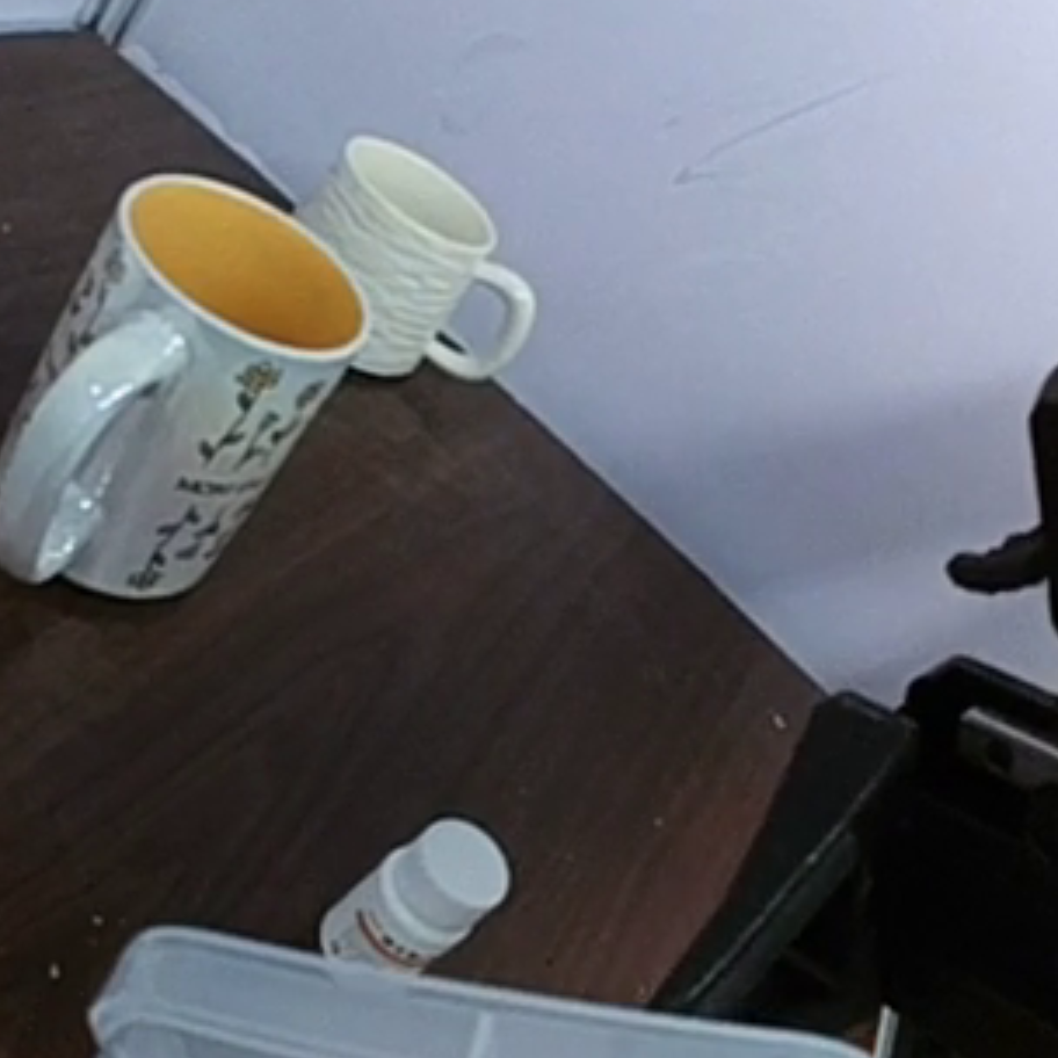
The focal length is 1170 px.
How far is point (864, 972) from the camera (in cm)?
20.0
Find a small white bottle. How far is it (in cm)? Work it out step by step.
Location: (436, 885)
Endpoints: (380, 863), (452, 944)
Apparent span = sqrt((452 - 380)**2 + (944 - 863)**2) = 108 px
Actual span ~ 3.1 cm
Distance from the camera = focal length * actual span / apparent span = 1170 * 3.1 / 108 = 33.6 cm
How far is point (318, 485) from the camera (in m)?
0.501
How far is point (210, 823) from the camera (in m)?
0.353
